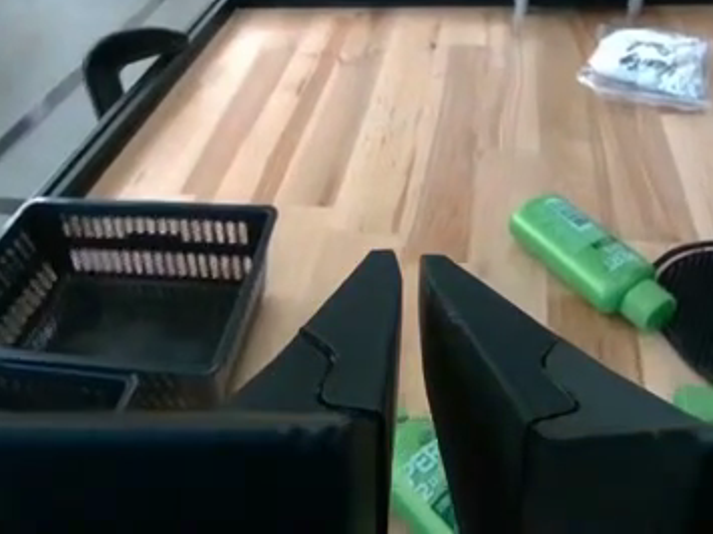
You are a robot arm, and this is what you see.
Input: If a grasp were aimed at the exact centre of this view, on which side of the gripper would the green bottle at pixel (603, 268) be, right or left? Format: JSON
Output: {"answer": "right"}
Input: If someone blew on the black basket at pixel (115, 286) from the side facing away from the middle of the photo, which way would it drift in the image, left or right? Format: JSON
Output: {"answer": "right"}
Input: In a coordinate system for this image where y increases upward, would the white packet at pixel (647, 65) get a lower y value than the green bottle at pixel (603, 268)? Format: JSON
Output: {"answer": "no"}
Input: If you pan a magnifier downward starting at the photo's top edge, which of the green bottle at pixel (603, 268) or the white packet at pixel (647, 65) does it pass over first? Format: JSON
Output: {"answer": "the white packet"}
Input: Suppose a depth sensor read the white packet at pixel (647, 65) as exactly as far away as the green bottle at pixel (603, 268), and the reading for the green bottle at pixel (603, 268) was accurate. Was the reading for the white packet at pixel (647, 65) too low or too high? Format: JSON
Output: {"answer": "too low"}
